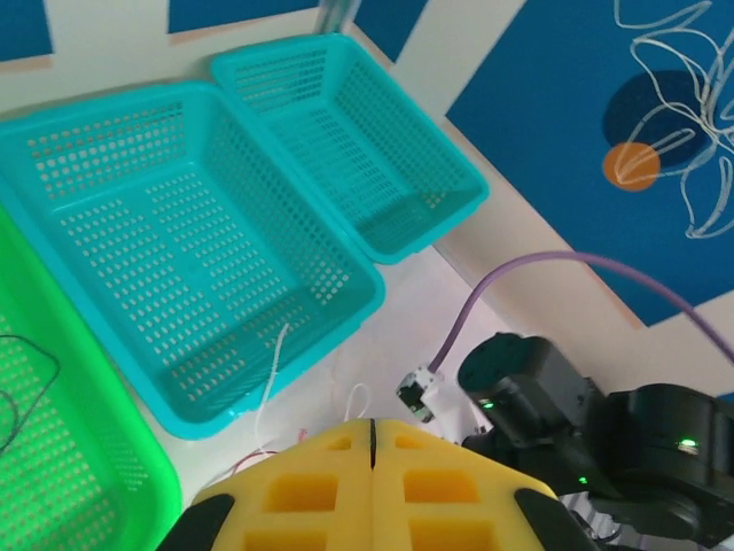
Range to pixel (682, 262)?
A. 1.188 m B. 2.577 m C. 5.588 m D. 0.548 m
D. 0.548 m
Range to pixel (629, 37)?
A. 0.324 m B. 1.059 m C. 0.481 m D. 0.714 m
C. 0.481 m
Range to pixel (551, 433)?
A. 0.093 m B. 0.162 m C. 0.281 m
C. 0.281 m
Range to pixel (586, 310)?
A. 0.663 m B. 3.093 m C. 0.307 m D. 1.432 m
A. 0.663 m
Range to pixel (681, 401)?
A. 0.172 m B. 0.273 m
B. 0.273 m
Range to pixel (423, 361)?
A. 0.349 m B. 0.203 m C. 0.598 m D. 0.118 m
C. 0.598 m
